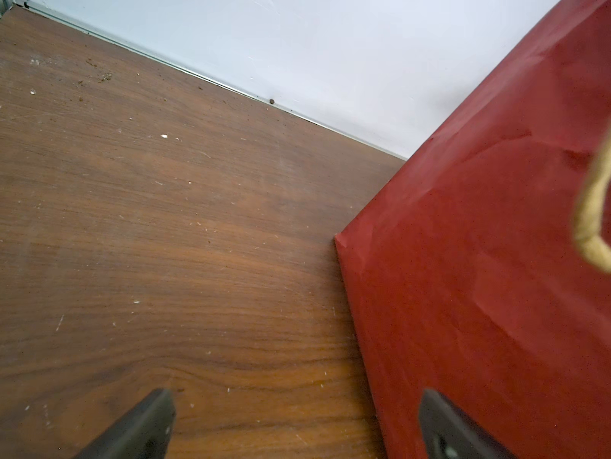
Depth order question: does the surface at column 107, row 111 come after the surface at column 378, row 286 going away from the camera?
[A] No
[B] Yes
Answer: B
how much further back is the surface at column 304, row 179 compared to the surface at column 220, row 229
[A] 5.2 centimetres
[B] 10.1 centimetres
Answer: B
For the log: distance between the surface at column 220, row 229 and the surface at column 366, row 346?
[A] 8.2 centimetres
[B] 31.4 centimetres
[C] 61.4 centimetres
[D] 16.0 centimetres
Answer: D
